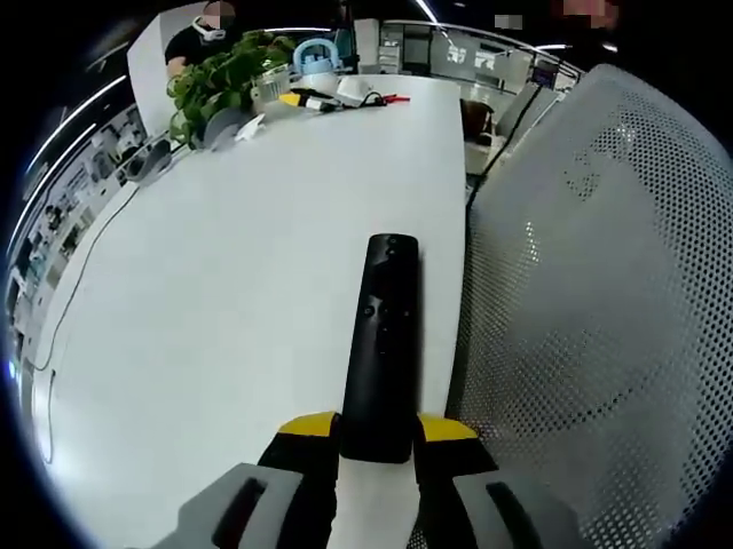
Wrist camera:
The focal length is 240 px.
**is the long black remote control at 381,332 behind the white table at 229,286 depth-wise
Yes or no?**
No.

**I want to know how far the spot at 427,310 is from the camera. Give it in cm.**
15.9

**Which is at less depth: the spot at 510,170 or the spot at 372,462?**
spot at 372,462

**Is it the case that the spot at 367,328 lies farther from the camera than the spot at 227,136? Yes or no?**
No.

